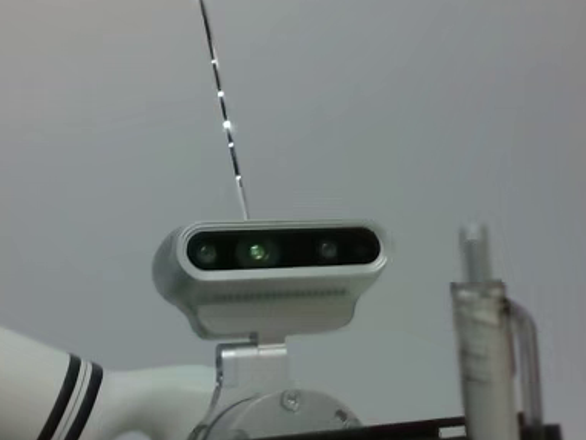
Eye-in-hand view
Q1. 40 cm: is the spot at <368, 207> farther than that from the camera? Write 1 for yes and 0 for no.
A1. 1

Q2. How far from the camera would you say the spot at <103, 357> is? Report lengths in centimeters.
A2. ~81.6 cm

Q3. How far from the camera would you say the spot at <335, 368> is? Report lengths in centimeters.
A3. ~84.0 cm

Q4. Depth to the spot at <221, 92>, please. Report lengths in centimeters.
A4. ~85.5 cm

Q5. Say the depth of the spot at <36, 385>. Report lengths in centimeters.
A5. ~44.4 cm

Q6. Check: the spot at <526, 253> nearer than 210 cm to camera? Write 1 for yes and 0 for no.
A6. 1

